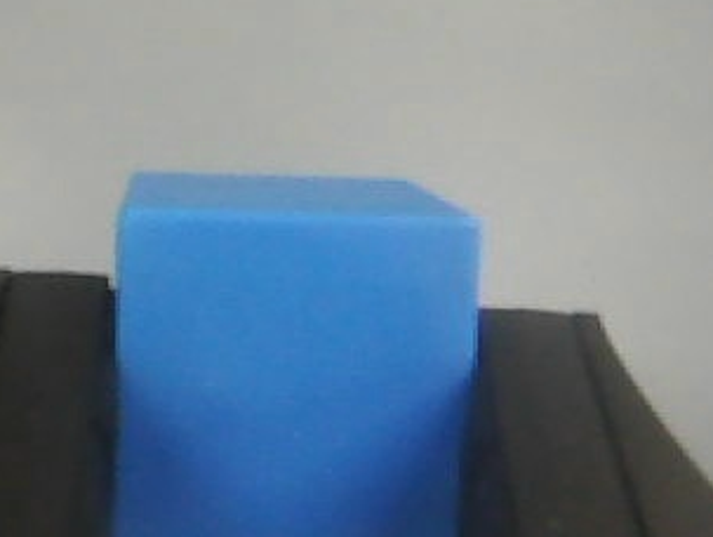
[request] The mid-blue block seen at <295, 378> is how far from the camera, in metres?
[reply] ~0.107m
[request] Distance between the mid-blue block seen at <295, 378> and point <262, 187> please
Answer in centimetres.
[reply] ~2.2cm
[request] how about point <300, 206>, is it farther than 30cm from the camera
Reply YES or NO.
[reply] NO
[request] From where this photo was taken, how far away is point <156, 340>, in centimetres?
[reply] ~10.5cm
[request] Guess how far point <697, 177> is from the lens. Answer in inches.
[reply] ~53.3in
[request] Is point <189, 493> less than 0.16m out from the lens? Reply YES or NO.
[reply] YES
